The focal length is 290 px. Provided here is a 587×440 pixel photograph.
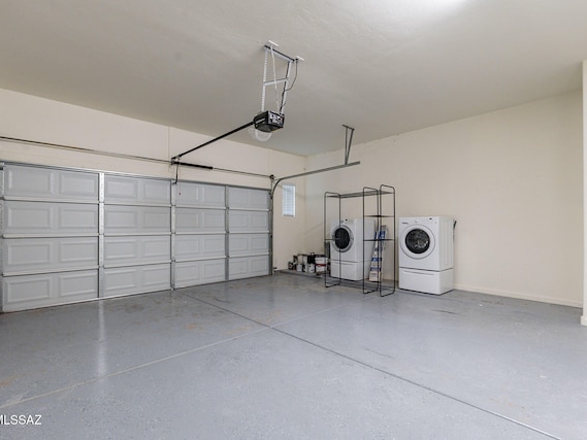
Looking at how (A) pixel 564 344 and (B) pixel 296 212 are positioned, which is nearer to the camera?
(A) pixel 564 344

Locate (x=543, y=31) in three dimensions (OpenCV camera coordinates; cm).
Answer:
(244, -185, 300)

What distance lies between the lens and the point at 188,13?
2640 millimetres

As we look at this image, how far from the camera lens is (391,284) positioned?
237 inches

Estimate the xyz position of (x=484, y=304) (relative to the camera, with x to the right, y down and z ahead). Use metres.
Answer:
(2.83, 1.26, 4.50)

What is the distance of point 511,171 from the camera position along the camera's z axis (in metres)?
4.95

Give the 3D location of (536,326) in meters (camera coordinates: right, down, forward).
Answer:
(2.83, 1.24, 3.55)

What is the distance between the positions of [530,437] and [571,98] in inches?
191

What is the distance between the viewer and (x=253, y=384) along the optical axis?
7.20 ft

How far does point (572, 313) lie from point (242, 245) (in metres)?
5.56

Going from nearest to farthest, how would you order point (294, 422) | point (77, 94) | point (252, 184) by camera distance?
1. point (294, 422)
2. point (77, 94)
3. point (252, 184)

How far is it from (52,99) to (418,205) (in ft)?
21.7

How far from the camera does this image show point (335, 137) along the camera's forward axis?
255 inches

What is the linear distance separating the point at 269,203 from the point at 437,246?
388cm

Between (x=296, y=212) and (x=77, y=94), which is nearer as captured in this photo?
(x=77, y=94)

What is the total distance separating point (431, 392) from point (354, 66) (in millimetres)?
3391

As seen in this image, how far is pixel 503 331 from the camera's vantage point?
11.1 feet

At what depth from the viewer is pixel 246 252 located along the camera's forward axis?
677 cm

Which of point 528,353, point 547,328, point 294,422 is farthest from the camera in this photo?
point 547,328

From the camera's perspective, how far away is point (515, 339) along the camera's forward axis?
3.14 metres

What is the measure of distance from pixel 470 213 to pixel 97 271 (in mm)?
6480

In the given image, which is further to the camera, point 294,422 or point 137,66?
point 137,66

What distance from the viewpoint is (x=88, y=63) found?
11.2 ft
